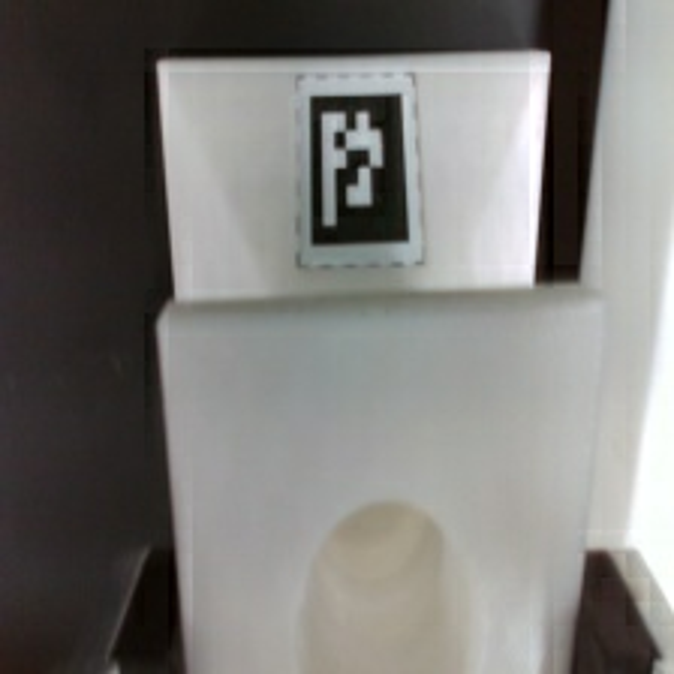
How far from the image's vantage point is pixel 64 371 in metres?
0.12

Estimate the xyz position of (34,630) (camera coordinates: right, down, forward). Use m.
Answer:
(-0.088, 0.048, 0.137)

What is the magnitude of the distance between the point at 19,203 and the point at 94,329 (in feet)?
0.08

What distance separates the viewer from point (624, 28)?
11.1 cm

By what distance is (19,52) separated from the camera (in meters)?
0.11

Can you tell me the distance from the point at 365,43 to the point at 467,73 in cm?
2.5

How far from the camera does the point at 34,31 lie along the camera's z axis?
0.353 feet

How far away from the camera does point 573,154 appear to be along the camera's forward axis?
4.76 inches

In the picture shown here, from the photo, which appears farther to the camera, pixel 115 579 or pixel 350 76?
pixel 115 579

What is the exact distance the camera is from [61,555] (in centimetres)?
13.3

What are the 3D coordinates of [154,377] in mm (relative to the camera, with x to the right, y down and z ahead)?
(-49, 7, 125)

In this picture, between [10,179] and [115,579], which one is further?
[115,579]

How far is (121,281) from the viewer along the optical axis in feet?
0.39

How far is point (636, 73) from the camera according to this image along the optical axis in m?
0.11

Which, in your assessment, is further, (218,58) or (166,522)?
(166,522)

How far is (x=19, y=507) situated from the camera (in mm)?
129

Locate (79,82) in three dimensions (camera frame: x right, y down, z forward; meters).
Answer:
(-0.061, -0.032, 0.110)

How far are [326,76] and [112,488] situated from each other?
8.5 cm

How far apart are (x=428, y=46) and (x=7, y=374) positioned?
11.6cm

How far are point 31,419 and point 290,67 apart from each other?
0.09m

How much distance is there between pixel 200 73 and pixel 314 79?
0.086 feet
